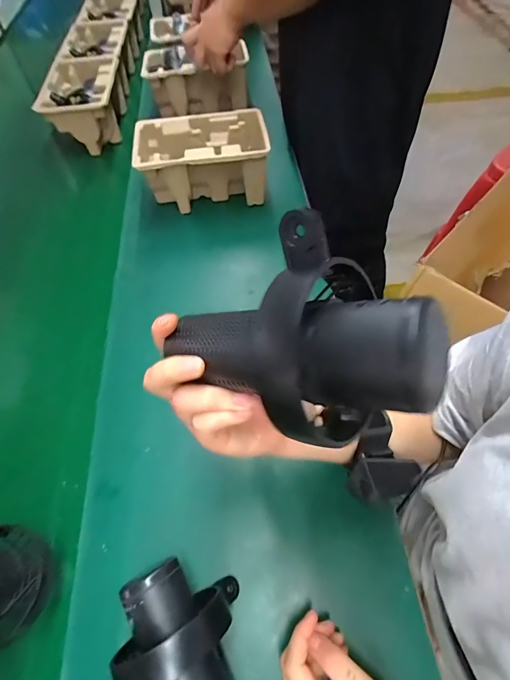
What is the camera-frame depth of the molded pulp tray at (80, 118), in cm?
79.7
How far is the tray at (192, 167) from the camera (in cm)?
65.8
